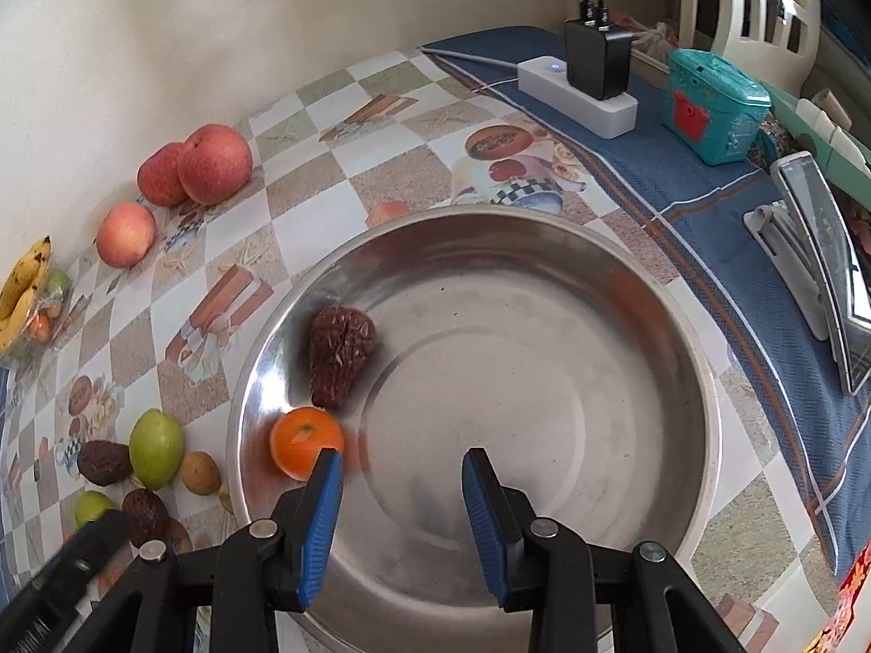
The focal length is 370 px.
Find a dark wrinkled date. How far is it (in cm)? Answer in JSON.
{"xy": [341, 333], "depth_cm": 18.2}
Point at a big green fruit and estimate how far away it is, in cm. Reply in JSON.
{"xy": [156, 443], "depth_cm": 18.9}
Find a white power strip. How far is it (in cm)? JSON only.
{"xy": [608, 118], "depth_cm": 21.1}
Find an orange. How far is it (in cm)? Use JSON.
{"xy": [297, 437], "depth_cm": 16.6}
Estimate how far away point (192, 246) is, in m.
0.28
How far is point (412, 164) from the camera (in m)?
0.24
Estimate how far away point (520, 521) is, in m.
0.08
